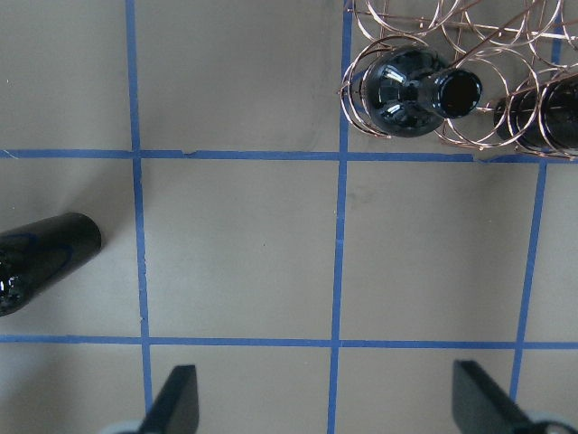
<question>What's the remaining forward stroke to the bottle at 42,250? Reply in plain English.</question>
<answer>The forward offset of the bottle at 42,250 from the gripper's fingertips along the gripper's axis is 241 mm.</answer>
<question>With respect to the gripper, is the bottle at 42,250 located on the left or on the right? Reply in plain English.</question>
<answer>Aligning the TCP with the bottle at 42,250 requires a shift to the left.</answer>
